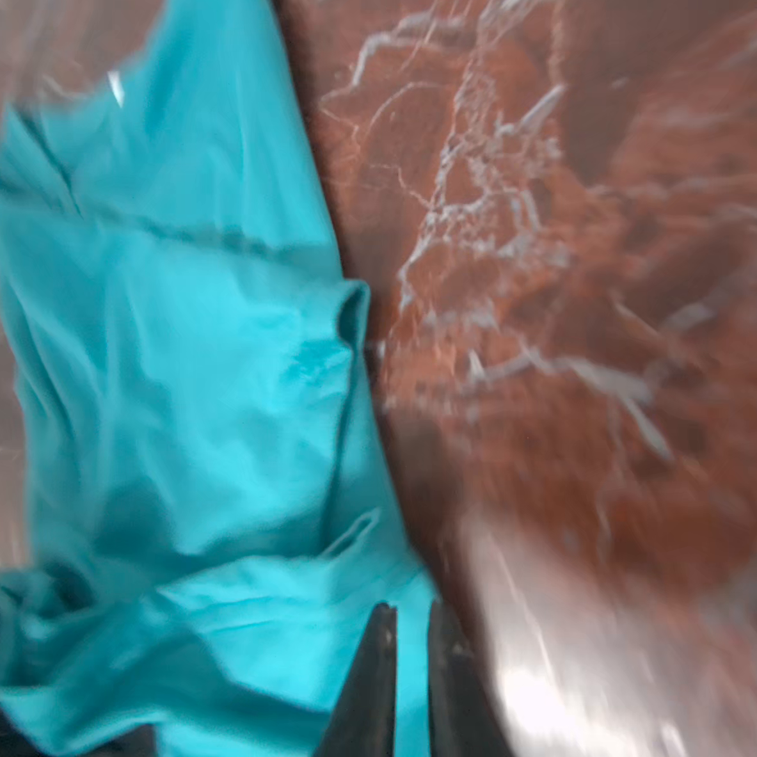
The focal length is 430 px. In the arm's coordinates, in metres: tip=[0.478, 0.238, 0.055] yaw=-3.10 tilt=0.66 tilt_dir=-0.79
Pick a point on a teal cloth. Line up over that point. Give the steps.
Teal cloth: at (219, 542)
Spot straight below the gripper: (456, 562)
Gap right in the picture ≈ -0.088 m
Gap up in the picture ≈ -0.006 m (measured parallel to the ground, though from here the point appears above the landing spot)
Picture right, in the arm's axes = (cos(yaw), sin(yaw)) = (cos(-3.10), sin(-3.10)) = (-0.999, -0.042)
Picture up, in the arm's axes = (-sin(yaw), cos(yaw)) = (0.042, -0.999)
Move = gap right × picture right + gap up × picture up = -0.088 × (-0.999, -0.042) + (-0.006) × (0.042, -0.999) = (0.088, 0.010) m
Target = tip + move = (0.478, 0.238) + (0.088, 0.010) = (0.566, 0.248) m
Length of the move = √(0.088² + 0.010²) = 0.089 m
Lined up to begin with (within 0.02 m)? 0.089 ≥ 0.02, so no
